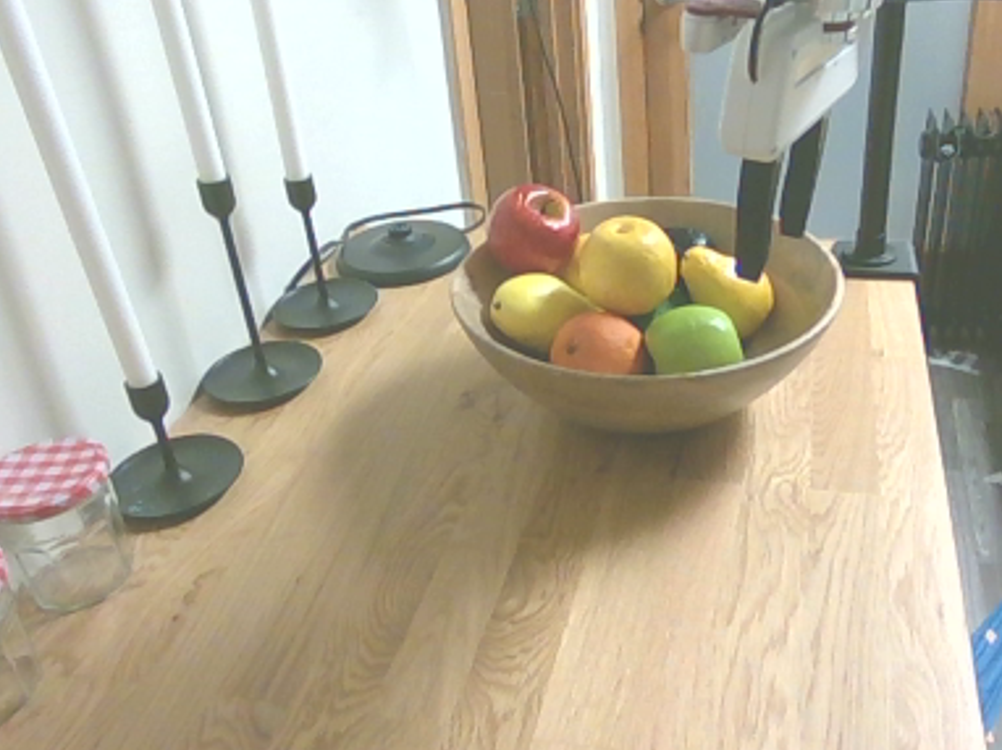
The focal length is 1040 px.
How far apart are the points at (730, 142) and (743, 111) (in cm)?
2.0
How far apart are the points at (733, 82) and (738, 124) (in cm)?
2.4
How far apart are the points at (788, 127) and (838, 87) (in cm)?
11.0
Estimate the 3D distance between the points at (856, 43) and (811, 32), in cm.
12.6
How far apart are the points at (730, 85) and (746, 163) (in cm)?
6.7
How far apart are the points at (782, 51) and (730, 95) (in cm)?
3.8
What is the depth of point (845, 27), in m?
0.634
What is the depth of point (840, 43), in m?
0.687
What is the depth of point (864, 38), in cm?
72.5
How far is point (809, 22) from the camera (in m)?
0.604
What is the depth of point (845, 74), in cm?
71.2
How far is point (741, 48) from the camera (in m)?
0.588
